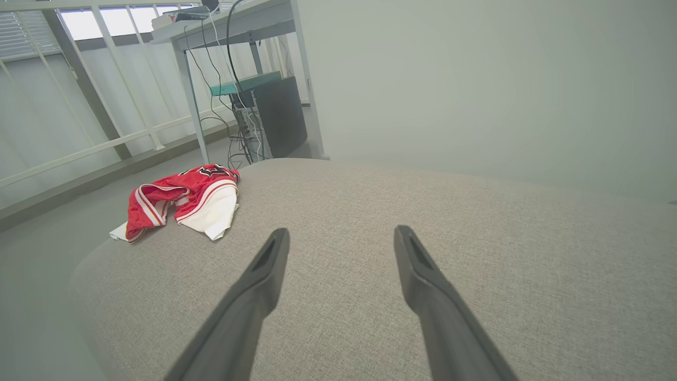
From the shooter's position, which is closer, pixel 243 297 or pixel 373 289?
pixel 243 297

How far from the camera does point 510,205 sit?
1.115 feet

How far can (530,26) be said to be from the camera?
0.511 m

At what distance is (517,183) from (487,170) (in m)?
0.345

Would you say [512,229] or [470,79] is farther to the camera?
[470,79]

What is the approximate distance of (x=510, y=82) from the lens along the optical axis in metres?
0.579

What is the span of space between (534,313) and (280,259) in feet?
0.739

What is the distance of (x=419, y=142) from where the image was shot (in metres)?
0.775

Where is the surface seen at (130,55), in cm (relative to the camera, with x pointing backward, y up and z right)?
(-179.6, 112.9, -148.4)

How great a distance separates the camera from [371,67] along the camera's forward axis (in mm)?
741

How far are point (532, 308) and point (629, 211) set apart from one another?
8.74 inches

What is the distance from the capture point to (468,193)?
38.3cm

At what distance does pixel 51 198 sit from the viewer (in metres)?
1.655

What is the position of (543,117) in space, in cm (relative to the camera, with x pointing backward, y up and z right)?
(-57.7, 21.8, 46.6)

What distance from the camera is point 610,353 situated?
6.90 inches

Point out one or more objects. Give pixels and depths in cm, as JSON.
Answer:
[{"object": "garment", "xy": [182, 203], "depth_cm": 48.0}]

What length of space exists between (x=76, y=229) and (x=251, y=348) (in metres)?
1.941

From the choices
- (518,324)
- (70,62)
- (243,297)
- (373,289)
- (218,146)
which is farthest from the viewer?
(218,146)
